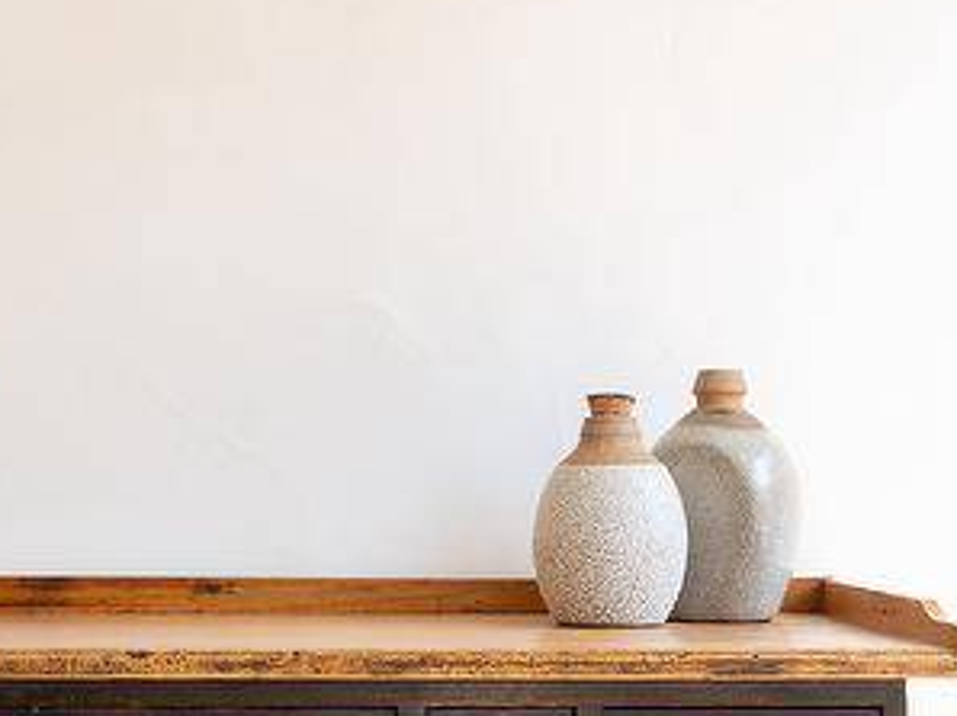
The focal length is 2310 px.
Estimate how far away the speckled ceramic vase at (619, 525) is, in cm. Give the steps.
Endpoints: (610, 392), (609, 628)
Actual size ≈ 21.4 cm
Size in pixels = sqrt((610 - 609)^2 + (628 - 392)^2) = 236 px
Depth = focal length * actual size / size in pixels = 2310 * 21.4 / 236 = 209.5 cm
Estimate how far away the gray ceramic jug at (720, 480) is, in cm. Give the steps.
Endpoints: (719, 368), (742, 624)
Actual size ≈ 24.2 cm
Size in pixels = sqrt((742 - 719)^2 + (624 - 368)^2) = 257 px
Depth = focal length * actual size / size in pixels = 2310 * 24.2 / 257 = 217.5 cm
